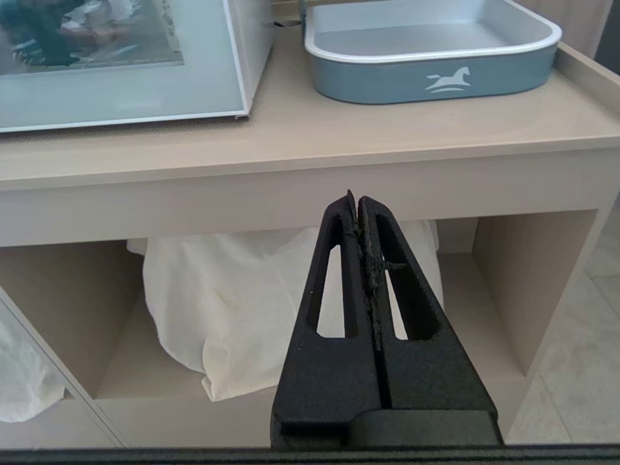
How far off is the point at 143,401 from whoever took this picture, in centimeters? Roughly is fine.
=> 80
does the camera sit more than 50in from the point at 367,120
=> No
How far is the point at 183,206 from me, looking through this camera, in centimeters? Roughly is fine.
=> 50
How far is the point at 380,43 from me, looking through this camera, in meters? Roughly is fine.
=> 0.70
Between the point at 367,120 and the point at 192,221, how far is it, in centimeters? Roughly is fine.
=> 24
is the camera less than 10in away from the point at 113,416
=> No
